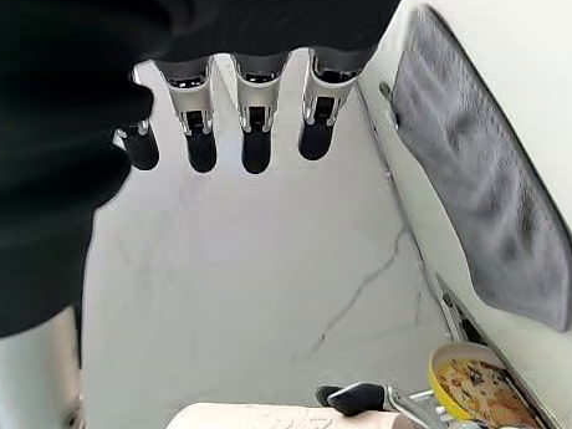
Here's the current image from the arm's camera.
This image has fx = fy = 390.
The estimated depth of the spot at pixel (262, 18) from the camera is 8 cm.
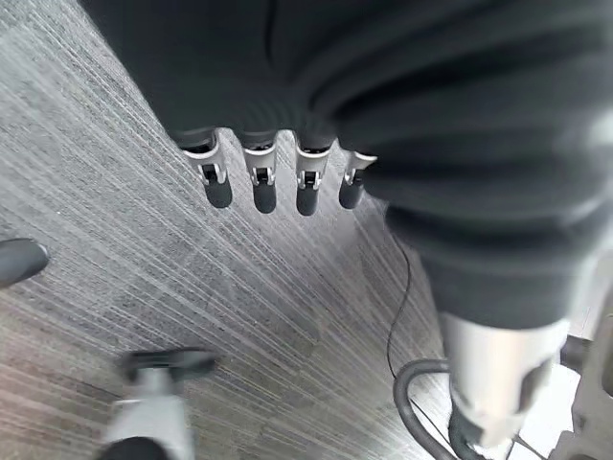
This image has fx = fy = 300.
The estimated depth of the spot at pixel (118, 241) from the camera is 56 cm.
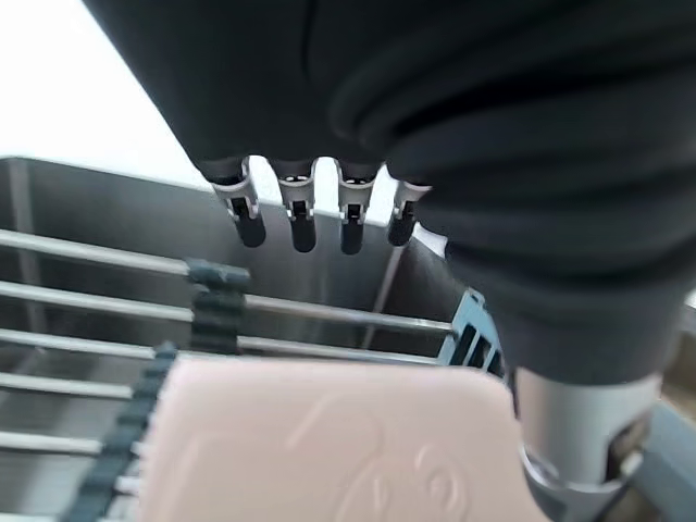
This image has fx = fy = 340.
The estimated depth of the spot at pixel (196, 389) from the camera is 13 cm.
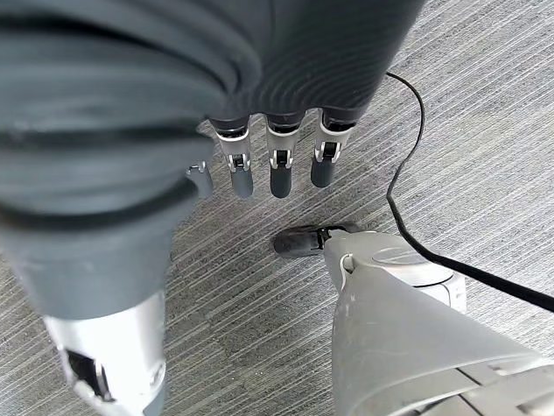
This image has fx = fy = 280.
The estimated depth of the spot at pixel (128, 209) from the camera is 5 cm.
